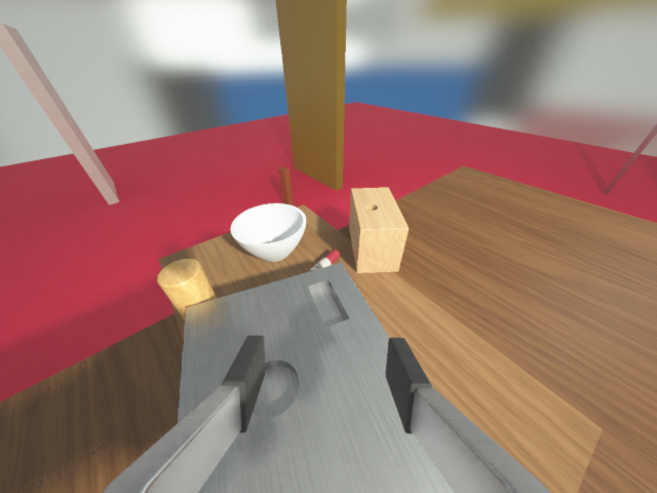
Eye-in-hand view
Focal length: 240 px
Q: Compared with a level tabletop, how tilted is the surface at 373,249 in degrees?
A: 90 degrees
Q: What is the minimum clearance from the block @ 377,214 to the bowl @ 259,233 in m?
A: 0.065 m
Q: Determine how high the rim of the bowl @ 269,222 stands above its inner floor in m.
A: 0.049 m
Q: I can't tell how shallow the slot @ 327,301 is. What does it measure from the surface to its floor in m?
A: 0.009 m
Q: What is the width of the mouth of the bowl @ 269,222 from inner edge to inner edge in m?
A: 0.091 m
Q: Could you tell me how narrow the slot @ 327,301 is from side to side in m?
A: 0.022 m
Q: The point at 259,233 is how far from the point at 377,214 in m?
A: 0.176 m
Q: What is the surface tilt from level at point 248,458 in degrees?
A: 0 degrees
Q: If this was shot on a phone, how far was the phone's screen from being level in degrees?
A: 50 degrees
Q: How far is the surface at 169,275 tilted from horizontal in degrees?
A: 0 degrees
